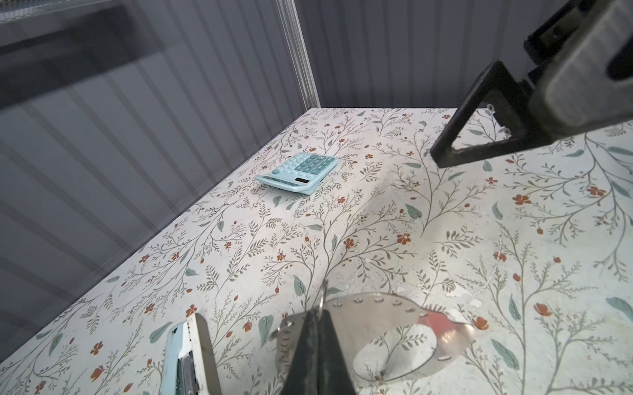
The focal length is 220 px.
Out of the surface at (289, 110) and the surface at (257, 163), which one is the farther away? The surface at (289, 110).
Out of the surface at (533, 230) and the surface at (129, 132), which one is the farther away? The surface at (129, 132).
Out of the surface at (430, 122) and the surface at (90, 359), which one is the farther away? The surface at (430, 122).
